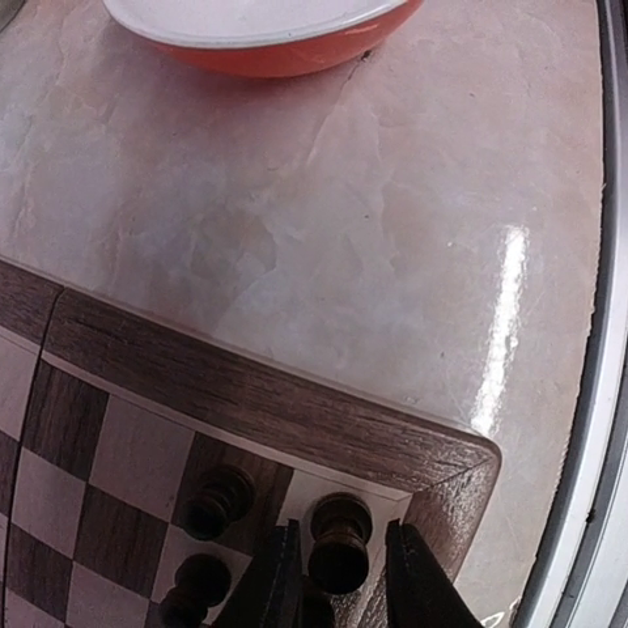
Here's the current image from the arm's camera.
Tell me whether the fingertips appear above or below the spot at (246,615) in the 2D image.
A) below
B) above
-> B
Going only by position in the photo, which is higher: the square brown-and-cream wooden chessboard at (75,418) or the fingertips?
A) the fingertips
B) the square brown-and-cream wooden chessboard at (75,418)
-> B
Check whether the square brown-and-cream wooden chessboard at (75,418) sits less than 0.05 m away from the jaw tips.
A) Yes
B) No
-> B
